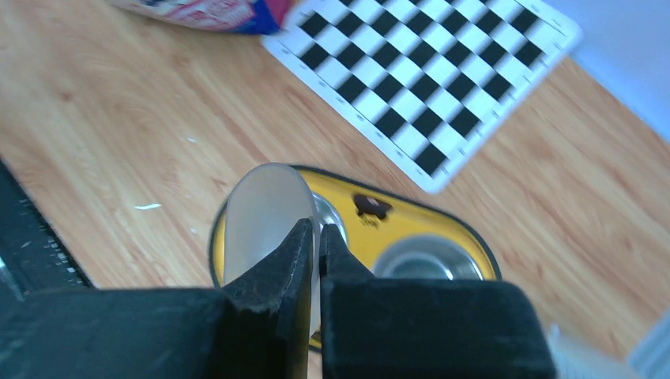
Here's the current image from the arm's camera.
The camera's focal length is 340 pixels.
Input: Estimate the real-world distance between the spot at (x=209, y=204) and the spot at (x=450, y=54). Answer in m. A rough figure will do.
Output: ~0.40 m
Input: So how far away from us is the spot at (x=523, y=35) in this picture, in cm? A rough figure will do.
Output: ~50 cm
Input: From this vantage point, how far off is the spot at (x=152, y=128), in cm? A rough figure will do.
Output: ~47 cm
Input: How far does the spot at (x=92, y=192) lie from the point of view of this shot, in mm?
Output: ~456 mm
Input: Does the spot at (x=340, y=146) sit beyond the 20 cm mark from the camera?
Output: yep
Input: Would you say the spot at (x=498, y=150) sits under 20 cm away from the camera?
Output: nope
